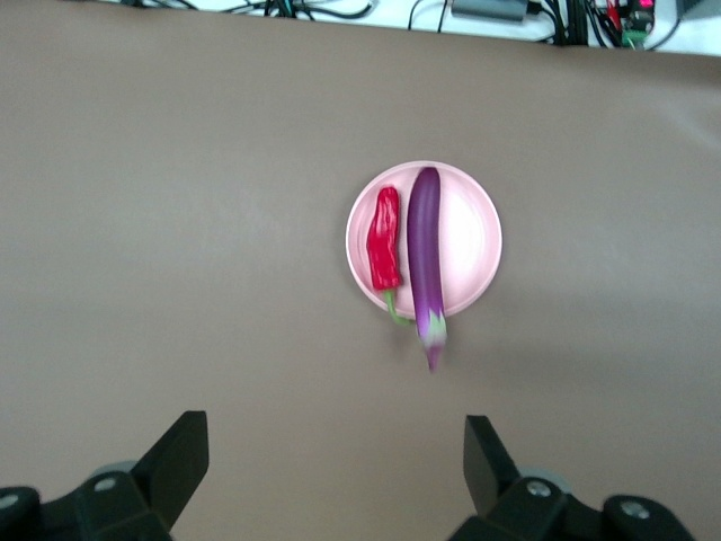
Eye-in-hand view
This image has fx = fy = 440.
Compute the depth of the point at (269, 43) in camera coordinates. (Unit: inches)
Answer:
About 22.9 in from the camera.
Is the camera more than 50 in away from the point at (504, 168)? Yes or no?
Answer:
No
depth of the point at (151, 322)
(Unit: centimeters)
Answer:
60.2 cm.
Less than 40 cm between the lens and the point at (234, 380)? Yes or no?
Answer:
No
